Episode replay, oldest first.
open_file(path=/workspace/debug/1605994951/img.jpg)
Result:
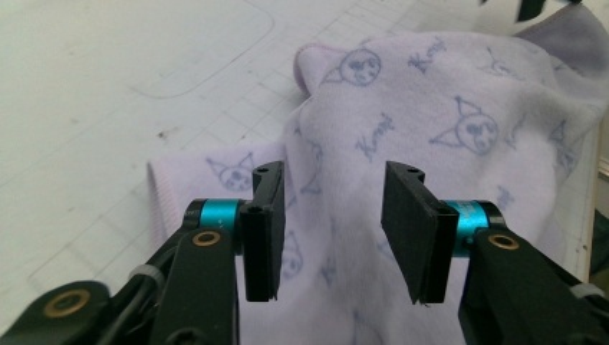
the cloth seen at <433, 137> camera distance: 168 mm
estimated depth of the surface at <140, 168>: 185 mm
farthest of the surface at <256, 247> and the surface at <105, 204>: the surface at <105, 204>
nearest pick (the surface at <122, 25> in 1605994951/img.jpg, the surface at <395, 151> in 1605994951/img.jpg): the surface at <395, 151> in 1605994951/img.jpg
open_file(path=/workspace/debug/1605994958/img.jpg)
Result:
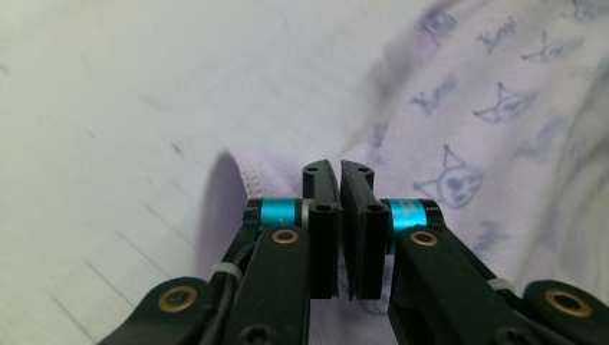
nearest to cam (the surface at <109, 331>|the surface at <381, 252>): the surface at <381, 252>
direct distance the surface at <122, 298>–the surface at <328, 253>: 135 mm
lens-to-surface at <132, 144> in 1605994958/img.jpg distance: 216 mm
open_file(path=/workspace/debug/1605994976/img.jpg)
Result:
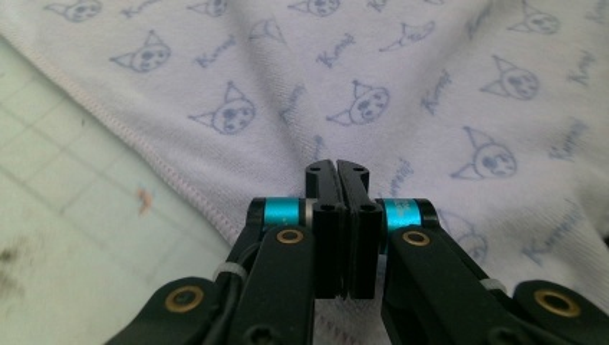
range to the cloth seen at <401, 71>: 156 mm
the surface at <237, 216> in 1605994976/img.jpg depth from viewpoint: 98 mm
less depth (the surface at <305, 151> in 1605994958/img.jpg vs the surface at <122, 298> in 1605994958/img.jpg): the surface at <122, 298> in 1605994958/img.jpg
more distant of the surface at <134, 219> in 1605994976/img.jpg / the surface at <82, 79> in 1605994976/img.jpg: the surface at <82, 79> in 1605994976/img.jpg
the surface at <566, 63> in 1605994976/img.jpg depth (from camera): 173 mm
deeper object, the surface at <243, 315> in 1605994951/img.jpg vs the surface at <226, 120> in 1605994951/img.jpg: the surface at <226, 120> in 1605994951/img.jpg
